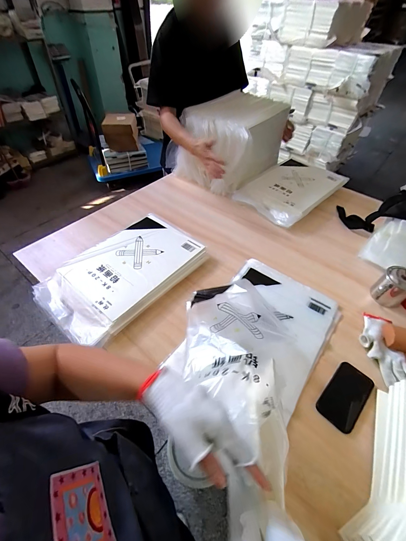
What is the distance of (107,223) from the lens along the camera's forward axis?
0.918 m

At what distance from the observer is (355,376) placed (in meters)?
0.583

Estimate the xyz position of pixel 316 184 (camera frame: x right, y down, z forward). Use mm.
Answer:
(469, -357, 1056)

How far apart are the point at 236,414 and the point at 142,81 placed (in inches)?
112.39

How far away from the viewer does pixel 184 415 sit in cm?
27.5

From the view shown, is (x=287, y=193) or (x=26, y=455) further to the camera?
(x=287, y=193)

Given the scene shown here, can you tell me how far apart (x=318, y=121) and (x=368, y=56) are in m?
0.457

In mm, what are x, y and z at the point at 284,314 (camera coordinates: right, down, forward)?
(222, 121, 686)

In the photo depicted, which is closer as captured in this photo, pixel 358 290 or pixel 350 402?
pixel 350 402

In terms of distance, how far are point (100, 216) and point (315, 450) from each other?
93.0 centimetres

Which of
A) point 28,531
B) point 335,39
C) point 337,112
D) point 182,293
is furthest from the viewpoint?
point 337,112

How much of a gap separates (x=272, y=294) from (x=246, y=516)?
20.27 inches

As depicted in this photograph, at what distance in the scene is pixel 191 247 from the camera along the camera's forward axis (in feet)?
2.613

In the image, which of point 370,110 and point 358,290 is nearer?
point 358,290

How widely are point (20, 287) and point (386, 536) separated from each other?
2.044 meters

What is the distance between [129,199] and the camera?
101.7 cm

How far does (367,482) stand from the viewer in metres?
0.462

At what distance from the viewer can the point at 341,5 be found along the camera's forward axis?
159.6 cm

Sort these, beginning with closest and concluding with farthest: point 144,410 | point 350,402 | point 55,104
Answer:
point 350,402 → point 144,410 → point 55,104

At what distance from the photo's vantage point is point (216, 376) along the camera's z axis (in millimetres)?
396

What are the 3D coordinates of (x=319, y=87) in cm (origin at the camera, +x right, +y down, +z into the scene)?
(86.6, -137.5, 191.9)

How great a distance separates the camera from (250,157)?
960 millimetres

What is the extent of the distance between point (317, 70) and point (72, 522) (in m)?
2.544
